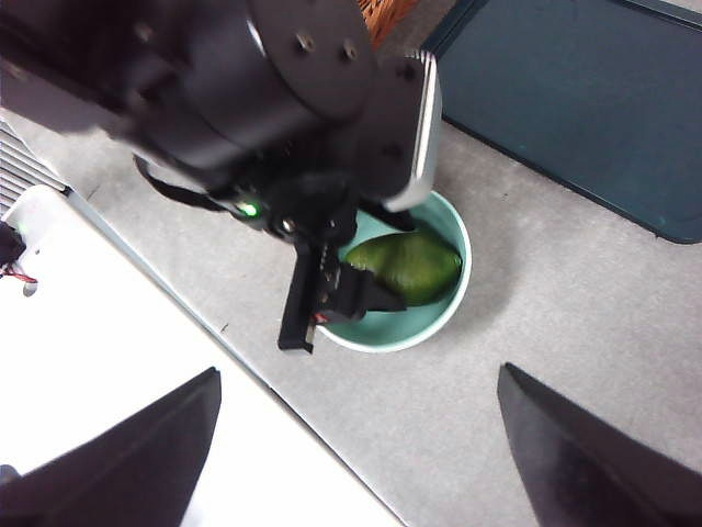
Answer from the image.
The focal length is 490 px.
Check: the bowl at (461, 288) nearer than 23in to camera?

Yes

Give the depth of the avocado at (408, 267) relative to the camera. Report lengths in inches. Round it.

13in

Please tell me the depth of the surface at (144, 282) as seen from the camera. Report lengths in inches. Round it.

18in

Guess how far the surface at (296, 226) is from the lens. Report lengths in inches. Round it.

8in

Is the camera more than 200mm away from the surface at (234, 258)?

Yes

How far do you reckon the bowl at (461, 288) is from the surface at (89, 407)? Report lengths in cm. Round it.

34cm

